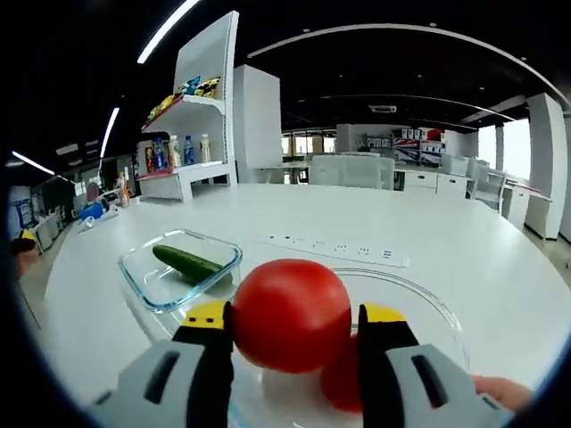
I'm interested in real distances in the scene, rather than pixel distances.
Between the spot at (159, 107) and the spot at (400, 96), the distance is 211.8in.
The spot at (250, 313) and the spot at (236, 136) are 118.5in apart.
The depth at the spot at (159, 107) is 34.2in.
The distance between the lens and the spot at (378, 146) is 240.8in.
Between the spot at (236, 136) and the spot at (400, 96), the object deeper in the scene is the spot at (400, 96).
The z-distance from the camera to the spot at (173, 238) is 10.9in.
The distance separating the spot at (354, 256) and the spot at (378, 146) is roughly 274.7in.
In terms of distance to the camera, between the spot at (354, 256) and the spot at (250, 313) the larger belongs to the spot at (354, 256).
